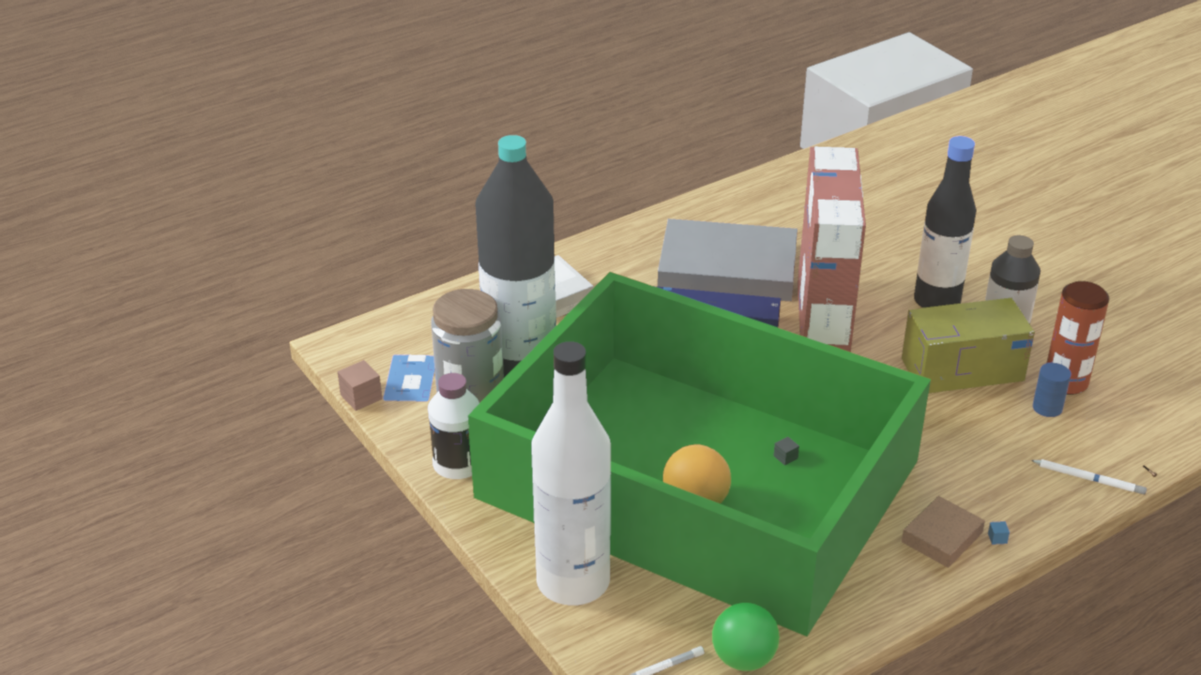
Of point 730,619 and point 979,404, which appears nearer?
point 730,619

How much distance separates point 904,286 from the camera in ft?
6.831

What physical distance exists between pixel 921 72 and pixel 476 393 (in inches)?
80.47

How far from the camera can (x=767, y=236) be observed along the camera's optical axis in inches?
83.26

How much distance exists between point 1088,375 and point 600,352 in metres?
0.574

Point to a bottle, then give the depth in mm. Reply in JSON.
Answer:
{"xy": [948, 231], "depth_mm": 1962}

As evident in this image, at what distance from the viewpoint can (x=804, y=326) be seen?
1.922m

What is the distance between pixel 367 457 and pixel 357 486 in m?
0.074

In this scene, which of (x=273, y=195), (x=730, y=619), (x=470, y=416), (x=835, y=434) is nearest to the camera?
(x=730, y=619)

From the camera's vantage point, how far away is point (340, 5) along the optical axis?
4.320 meters

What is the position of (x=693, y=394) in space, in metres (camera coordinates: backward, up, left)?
(-1.908, -0.067, -0.110)

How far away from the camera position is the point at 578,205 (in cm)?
355.2

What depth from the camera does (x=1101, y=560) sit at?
8.867 ft

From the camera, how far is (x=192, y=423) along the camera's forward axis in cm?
298.0

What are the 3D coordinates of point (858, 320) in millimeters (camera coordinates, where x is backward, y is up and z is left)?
(-2026, 22, -324)

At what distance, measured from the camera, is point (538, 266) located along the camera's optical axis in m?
1.826

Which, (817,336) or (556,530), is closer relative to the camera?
(556,530)

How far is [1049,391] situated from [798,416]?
28.9cm
